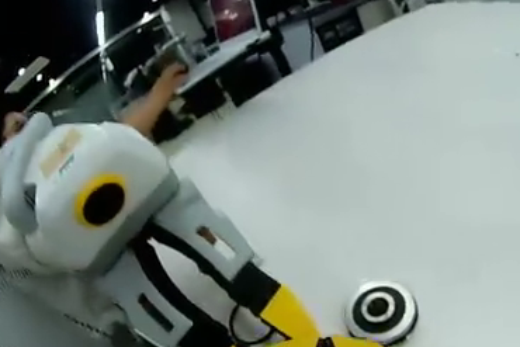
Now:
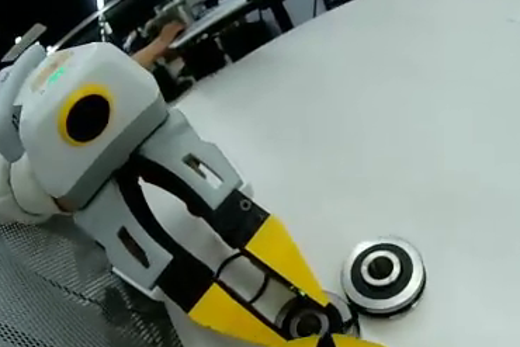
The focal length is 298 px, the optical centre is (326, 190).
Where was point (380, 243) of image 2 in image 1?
[377, 286]
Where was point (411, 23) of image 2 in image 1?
[403, 67]
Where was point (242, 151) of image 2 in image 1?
[250, 200]
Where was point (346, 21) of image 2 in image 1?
[342, 67]
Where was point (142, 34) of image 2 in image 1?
[143, 72]
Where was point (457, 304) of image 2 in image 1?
[445, 334]
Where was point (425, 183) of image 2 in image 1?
[416, 229]
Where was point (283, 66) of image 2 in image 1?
[284, 115]
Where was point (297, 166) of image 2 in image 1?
[302, 216]
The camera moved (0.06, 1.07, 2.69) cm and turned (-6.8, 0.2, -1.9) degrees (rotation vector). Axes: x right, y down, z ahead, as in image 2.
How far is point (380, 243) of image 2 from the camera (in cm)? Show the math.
In image 1: (377, 286)
Lens distortion: small
With the camera's turn undone = (377, 286) rotated by (6.8, -0.2, 1.9) degrees = (372, 250)
Disparity in x = 372 − 380 = -8 px, too small to triangulate
Depth ≈ 15.3 cm
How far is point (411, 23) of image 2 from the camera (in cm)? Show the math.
In image 1: (403, 67)
Lens distortion: too large to triangulate
Depth ≈ 42.6 cm
